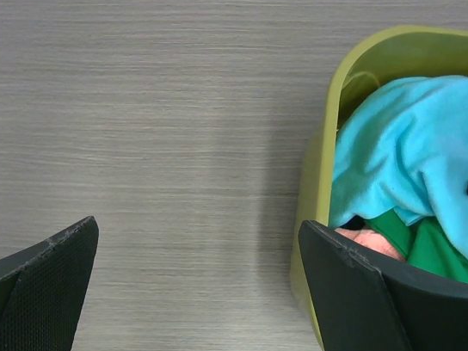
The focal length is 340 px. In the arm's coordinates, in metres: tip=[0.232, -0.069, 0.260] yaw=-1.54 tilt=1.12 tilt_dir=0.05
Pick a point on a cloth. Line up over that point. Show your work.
Cloth: pixel (409, 146)
Spot straight below the gripper: (208, 255)
Offset right in the image ≈ 0.163 m
Offset up in the image ≈ 0.078 m
Image right, in the arm's axes = (cos(yaw), sin(yaw)) = (cos(-1.54), sin(-1.54)) = (0.031, -1.000)
Image up, in the arm's axes = (-sin(yaw), cos(yaw)) = (1.000, 0.031)
Move = offset right · image right + offset up · image up = 0.163 · (0.031, -1.000) + 0.078 · (1.000, 0.031) = (0.083, -0.161) m
New position = tip + move = (0.232, -0.069) + (0.083, -0.161) = (0.315, -0.230) m
Length of the move = √(0.083² + (-0.161)²) = 0.181 m
Lined up already (within 0.02 m)? 0.181 ≥ 0.02, so no
